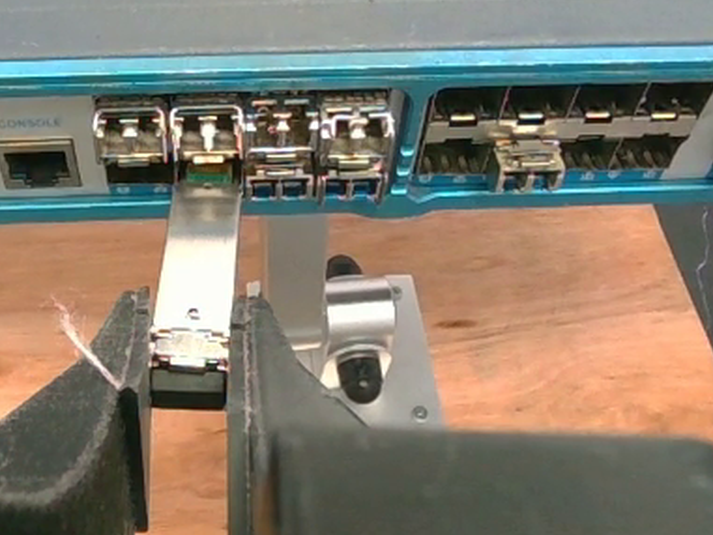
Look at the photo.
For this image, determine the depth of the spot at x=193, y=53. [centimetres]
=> 14.6 centimetres.
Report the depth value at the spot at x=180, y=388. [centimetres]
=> 12.7 centimetres.
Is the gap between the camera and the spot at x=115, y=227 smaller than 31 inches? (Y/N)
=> Y.
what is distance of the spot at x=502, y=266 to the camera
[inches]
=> 20.3 inches.
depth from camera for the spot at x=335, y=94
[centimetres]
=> 15.4 centimetres.
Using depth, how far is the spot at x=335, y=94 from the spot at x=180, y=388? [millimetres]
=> 63 millimetres.
